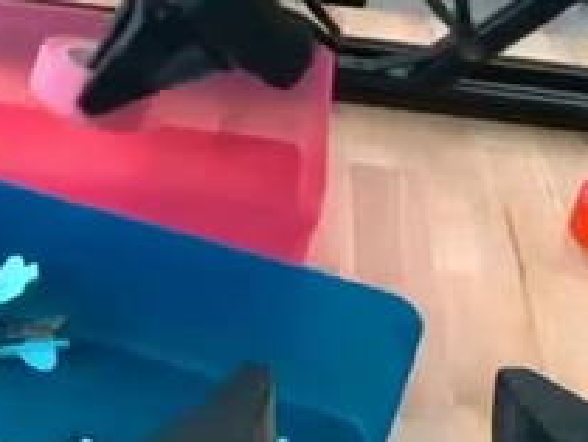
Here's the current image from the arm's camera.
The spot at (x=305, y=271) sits thirty-seven centimetres from the camera.
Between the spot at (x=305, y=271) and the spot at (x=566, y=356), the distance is seventeen centimetres.
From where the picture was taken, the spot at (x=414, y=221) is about fifty-four centimetres away.
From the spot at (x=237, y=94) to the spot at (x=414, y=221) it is thirteen centimetres.
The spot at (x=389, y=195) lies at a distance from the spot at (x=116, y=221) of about twenty-three centimetres.
